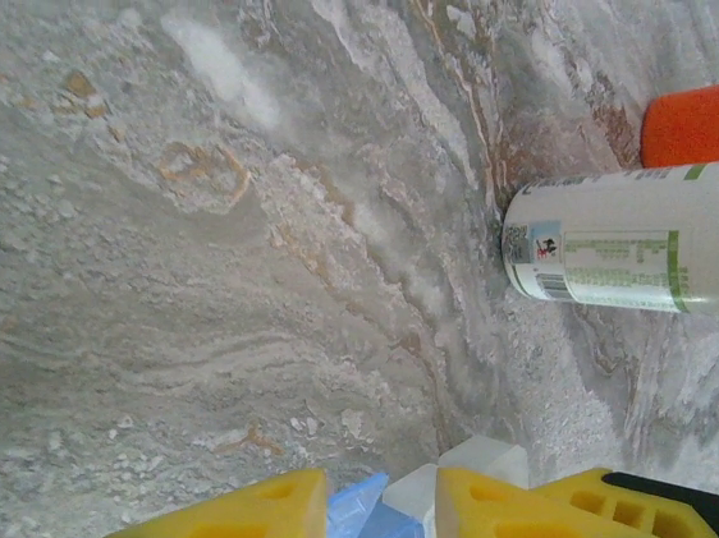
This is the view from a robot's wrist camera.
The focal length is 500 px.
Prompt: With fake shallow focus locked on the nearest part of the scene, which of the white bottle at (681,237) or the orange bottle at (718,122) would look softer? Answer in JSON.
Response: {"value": "the orange bottle"}

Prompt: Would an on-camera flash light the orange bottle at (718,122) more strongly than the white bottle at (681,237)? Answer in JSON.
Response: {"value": "no"}

